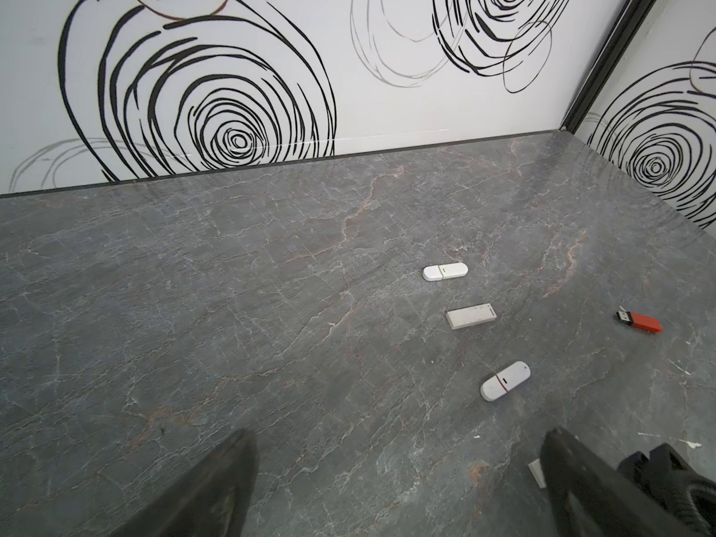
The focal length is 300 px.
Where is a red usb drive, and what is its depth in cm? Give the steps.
Pixel: (638, 320)
Endpoints: (616, 314), (661, 328)
Size in the image = sqrt((661 - 616)^2 + (328 - 314)^2) = 47 px
Real size ≈ 5.8 cm
Depth = focal length * real size / size in the image = 300 * 5.8 / 47 = 37.0 cm
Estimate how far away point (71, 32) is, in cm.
30.0
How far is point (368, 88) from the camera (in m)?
0.48
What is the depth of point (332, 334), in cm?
29.8
